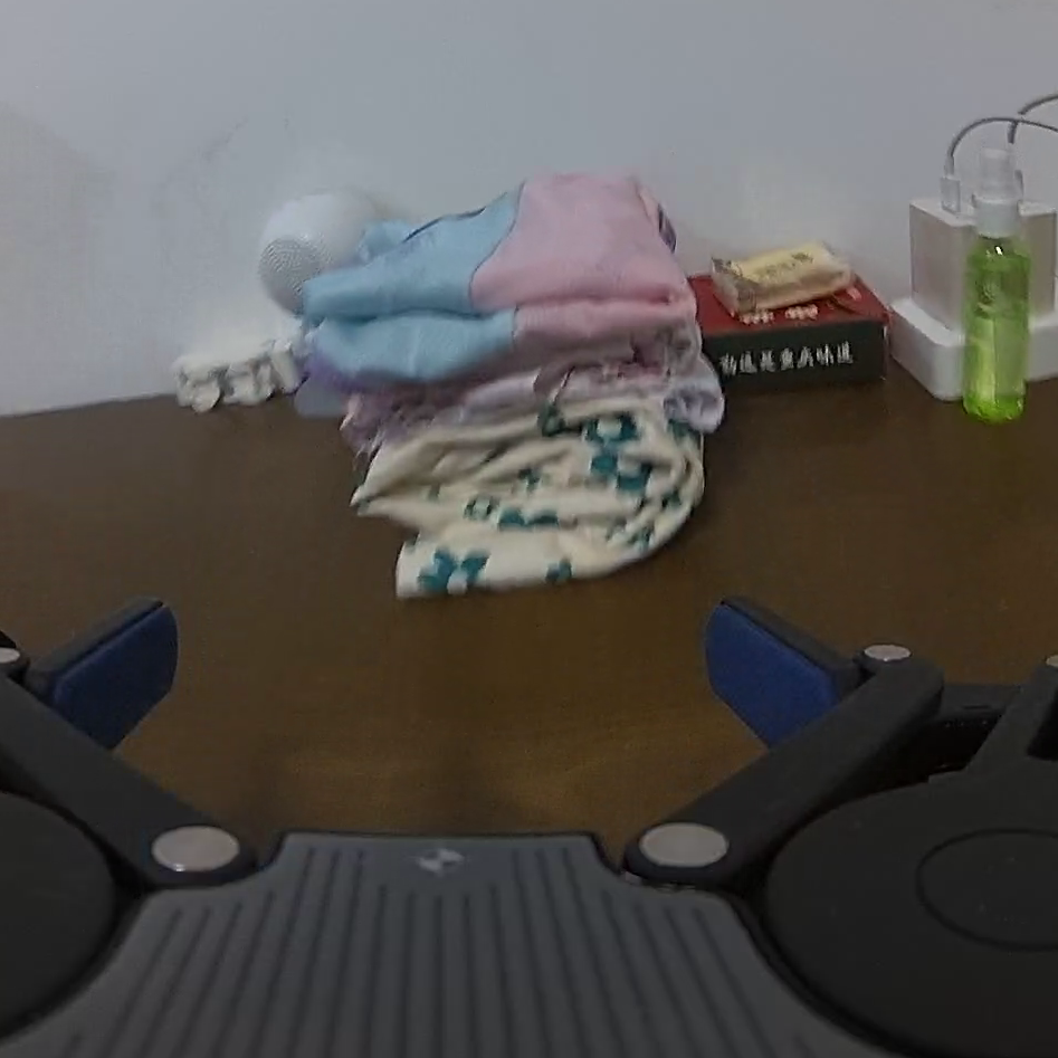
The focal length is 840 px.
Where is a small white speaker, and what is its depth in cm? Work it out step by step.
Position in the image: (311, 234)
Endpoints: (264, 285), (354, 191)
Size in the image = √((354 - 264)² + (285 - 191)²) = 130 px
True size ≈ 8.2 cm
Distance from the camera = focal length · true size / size in the image = 840 · 8.2 / 130 = 53.0 cm
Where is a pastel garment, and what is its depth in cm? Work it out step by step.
Position in the image: (571, 259)
Endpoints: (311, 329), (671, 235)
Size in the image = √((671 - 311)² + (329 - 235)²) = 372 px
True size ≈ 14.9 cm
Distance from the camera = focal length · true size / size in the image = 840 · 14.9 / 372 = 33.6 cm
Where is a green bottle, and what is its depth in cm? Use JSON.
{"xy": [993, 380], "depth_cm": 33.3}
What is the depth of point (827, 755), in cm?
6.7
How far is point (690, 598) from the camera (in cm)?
29.0
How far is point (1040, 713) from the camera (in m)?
0.065
